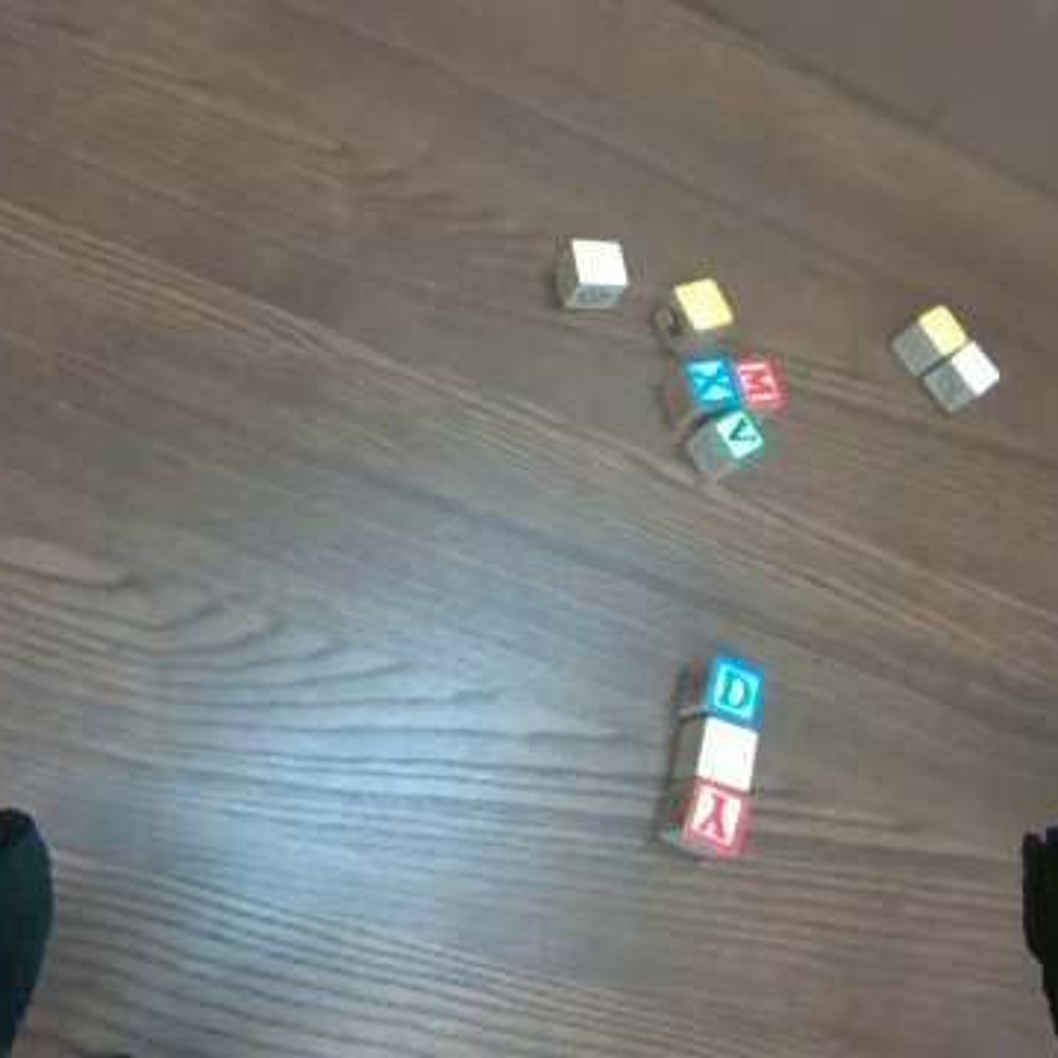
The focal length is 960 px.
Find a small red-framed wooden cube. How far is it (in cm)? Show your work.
Location: (709, 809)
Opposite edges: (665, 807), (745, 827)
Size in the image = sqrt((745 - 665)**2 + (827 - 807)**2) = 82 px
Physical size ~ 4.0 cm
Depth = focal length * physical size / size in the image = 960 * 4.0 / 82 = 46.8 cm
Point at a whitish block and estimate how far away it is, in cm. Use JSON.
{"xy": [592, 274], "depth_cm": 54.8}
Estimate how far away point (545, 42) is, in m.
0.636
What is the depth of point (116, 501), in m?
0.448
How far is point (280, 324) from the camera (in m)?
0.504
